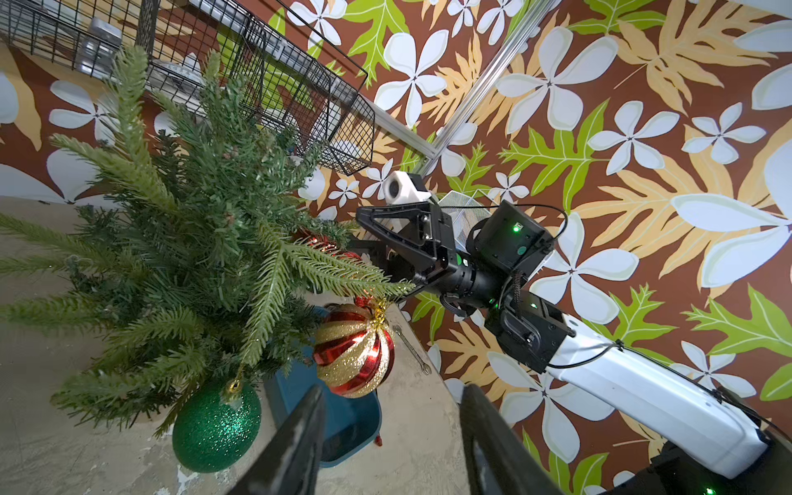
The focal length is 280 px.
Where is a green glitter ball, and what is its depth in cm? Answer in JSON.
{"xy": [215, 428], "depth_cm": 18.9}
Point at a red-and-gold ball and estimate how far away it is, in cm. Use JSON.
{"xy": [353, 349], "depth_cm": 21.7}
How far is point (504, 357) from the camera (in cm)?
72.2
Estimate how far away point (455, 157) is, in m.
0.86
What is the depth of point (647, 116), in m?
0.57
